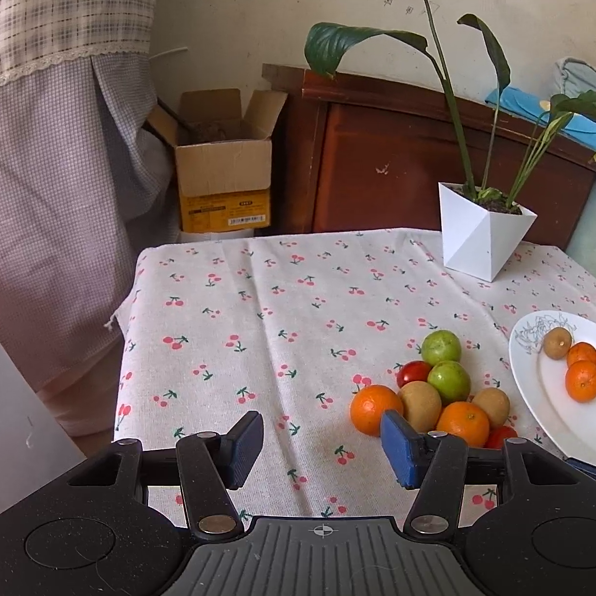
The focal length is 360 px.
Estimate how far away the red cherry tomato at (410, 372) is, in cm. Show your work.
Actual size ≈ 2.4 cm
Opposite edges: (396, 377), (431, 367)
Size in pixels = √((431 − 396)² + (377 − 367)²) = 36 px
Depth = focal length × actual size ÷ size in pixels = 360 × 2.4 ÷ 36 = 24.0 cm
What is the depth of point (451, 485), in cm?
7.3
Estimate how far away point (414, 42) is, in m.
0.216
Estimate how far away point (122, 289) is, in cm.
40.0
